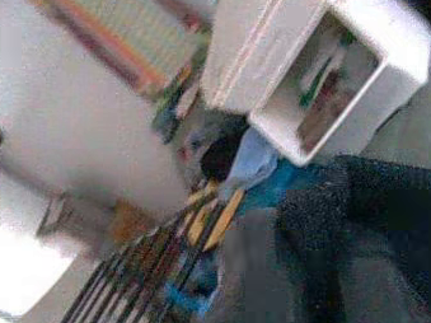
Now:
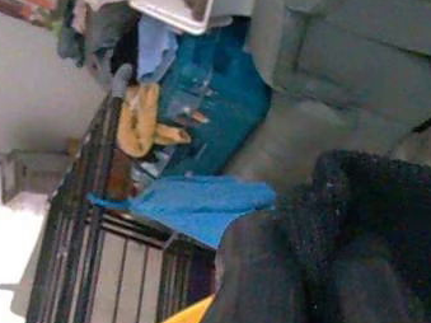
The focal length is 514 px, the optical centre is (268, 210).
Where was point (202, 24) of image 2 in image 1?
[307, 158]
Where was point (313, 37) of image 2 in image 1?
hidden
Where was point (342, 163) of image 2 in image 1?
on the gripper
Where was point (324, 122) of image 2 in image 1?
hidden
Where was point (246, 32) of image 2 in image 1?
hidden
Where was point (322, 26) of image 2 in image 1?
hidden
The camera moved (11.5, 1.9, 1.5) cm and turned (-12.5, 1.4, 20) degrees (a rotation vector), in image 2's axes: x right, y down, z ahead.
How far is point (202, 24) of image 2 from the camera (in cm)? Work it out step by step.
In image 1: (307, 158)
Lens distortion: small
With the camera's turn undone = (307, 158) rotated by (12.5, -1.4, -20) degrees = (255, 34)
Disparity in x = 255 - 202 = 53 px
Pixels from centre = 255 - 268 = -13 px
Depth = (focal length * move right - pixels from centre * move ahead) / disparity = (514 * 11.5 - (-13) * 1.5) / 53 = (5911 - (-19.5)) / 53 = 5930.5 / 53 = 111.9 cm
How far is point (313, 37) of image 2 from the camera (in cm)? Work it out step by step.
In image 1: hidden, so can't triangulate
Estimated depth ~ 100.1 cm
